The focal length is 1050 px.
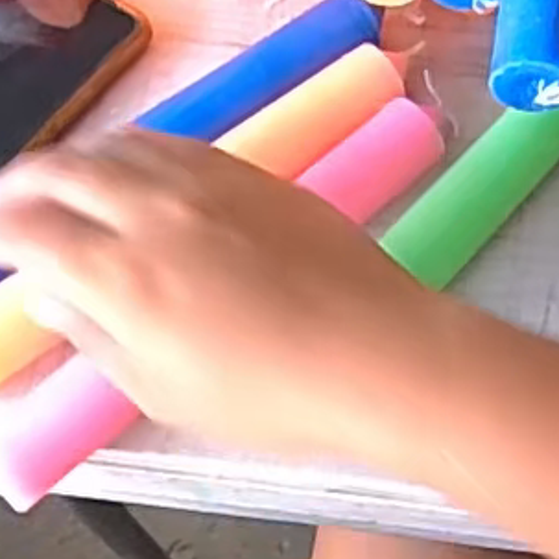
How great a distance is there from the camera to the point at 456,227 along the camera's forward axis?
378 millimetres

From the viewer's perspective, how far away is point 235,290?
28.8cm

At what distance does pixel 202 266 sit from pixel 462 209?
126 millimetres

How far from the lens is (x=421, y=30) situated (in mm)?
427

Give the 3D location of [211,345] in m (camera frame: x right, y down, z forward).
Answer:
(-0.018, 0.017, 0.286)

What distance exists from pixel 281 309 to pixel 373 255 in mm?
32

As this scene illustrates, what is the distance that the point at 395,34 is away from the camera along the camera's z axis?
428 millimetres

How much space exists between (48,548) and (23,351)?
774 millimetres

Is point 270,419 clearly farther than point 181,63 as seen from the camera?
No

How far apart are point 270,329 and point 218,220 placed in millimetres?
34

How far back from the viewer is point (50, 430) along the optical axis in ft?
1.173

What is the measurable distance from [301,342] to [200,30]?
0.210 m

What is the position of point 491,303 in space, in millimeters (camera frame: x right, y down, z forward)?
(77, 9, 380)

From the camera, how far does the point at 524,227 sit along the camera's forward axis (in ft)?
1.284

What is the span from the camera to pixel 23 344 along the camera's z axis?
374mm

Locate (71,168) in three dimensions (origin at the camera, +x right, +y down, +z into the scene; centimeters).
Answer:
(-6.1, -3.3, 31.7)

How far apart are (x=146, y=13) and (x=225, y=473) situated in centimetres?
19.6

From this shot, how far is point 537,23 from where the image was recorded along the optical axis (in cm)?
34.0

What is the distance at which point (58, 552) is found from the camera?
1.094 m
